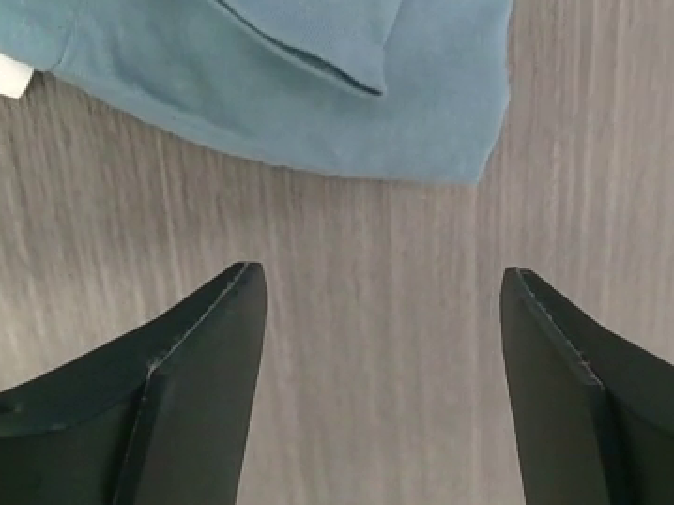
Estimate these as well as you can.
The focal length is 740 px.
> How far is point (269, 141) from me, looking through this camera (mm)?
Close to 188 millimetres.
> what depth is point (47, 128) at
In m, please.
It's 0.182 metres away.
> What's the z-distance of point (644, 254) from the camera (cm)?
I'd say 27.8 centimetres.
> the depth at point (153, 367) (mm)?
Depth: 96 millimetres.
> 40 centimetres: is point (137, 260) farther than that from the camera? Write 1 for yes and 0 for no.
0
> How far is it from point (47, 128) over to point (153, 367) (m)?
About 0.108 metres, straight-line.
